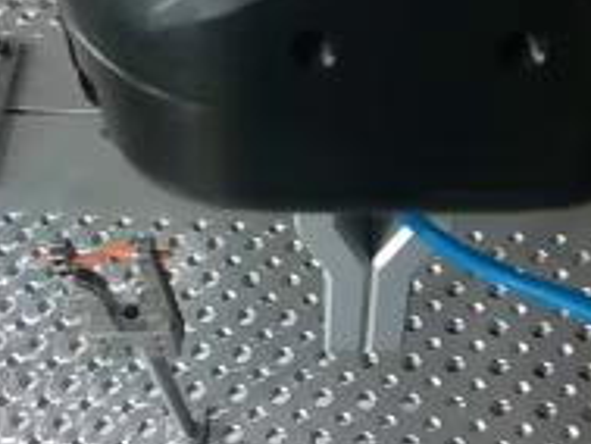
Q1. Check if the point at (4, 132) is closer to camera than the point at (220, 373).
A1. no

Q2. Which sits further from the lens, the point at (39, 89) or the point at (48, 398)?
A2. the point at (39, 89)

Q3. Checking: how far is the point at (220, 373) from the point at (48, 398)?
A3. around 0.082 m

Q4. what's the real distance the point at (501, 220) to the point at (145, 214)
A4. around 0.182 m

